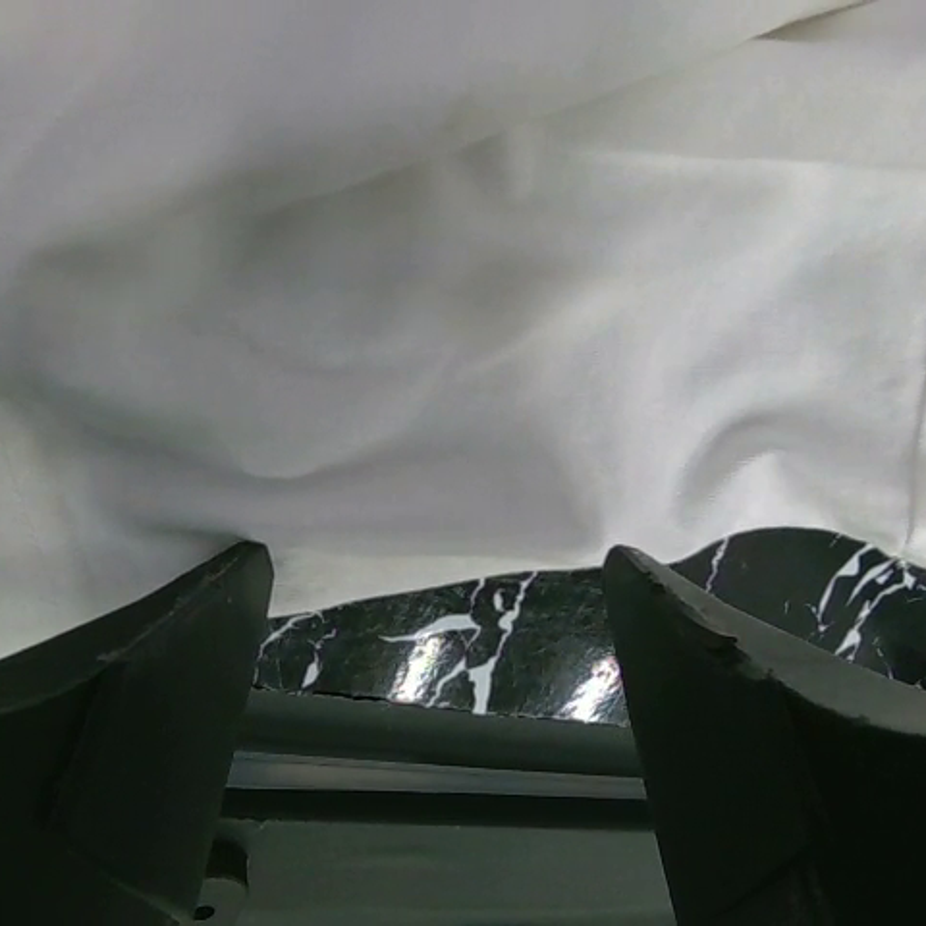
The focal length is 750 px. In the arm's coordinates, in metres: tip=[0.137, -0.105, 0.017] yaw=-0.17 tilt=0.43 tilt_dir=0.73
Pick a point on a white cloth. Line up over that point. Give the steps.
White cloth: pixel (409, 294)
Where the gripper would land: (419, 540)
Gap right in the picture ≈ -0.002 m
Gap up in the picture ≈ 0.052 m
Picture right, in the arm's axes = (cos(yaw), sin(yaw)) = (cos(-0.17), sin(-0.17)) = (0.986, -0.169)
Picture up, in the arm's axes = (-sin(yaw), cos(yaw)) = (0.169, 0.986)
Move = gap right × picture right + gap up × picture up = -0.002 × (0.986, -0.169) + 0.052 × (0.169, 0.986) = (0.007, 0.052) m
New position = tip + move = (0.137, -0.105) + (0.007, 0.052) = (0.144, -0.053) m
Length of the move = √(0.007² + 0.052²) = 0.052 m
Already lined up (within 0.02 m)? 0.052 ≥ 0.02, so no
